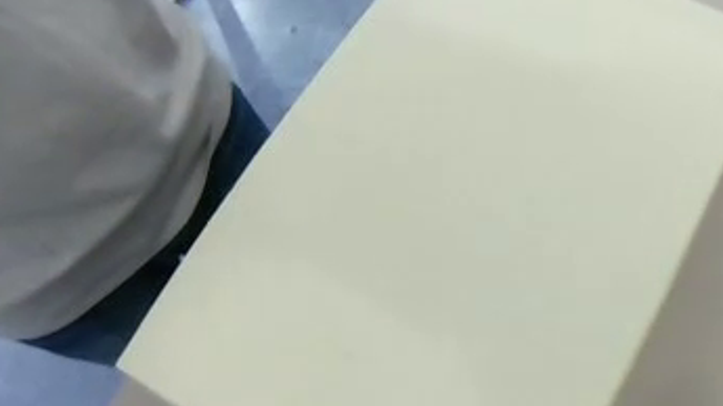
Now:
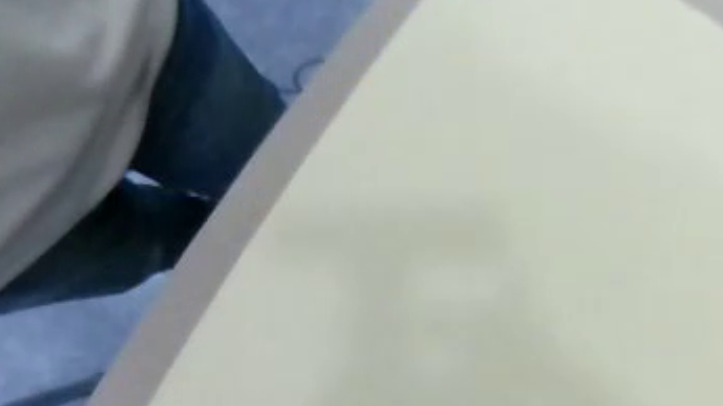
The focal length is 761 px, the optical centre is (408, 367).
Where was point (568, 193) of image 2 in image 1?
[502, 65]
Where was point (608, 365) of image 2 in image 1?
[543, 160]
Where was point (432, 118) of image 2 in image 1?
[408, 35]
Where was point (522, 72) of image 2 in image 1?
[466, 5]
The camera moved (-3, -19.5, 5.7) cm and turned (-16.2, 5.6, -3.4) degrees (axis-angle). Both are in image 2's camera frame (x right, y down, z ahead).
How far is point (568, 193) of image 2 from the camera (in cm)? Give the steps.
Same point in image 1: (502, 65)
Lens distortion: too large to triangulate
Estimated depth ≈ 26.5 cm
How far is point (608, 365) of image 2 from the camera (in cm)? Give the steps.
Same point in image 1: (543, 160)
Lens distortion: too large to triangulate
Estimated depth ≈ 26.5 cm
